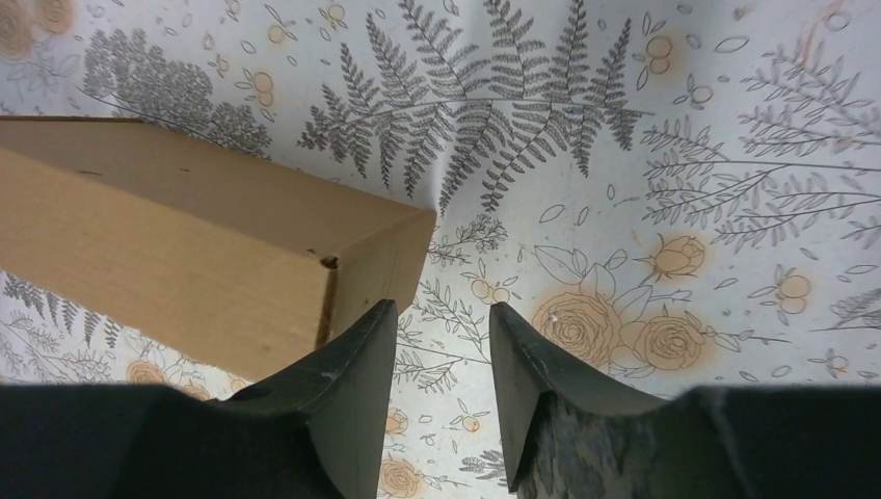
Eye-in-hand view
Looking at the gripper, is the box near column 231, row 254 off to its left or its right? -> Left
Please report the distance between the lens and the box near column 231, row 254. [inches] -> About 5 inches
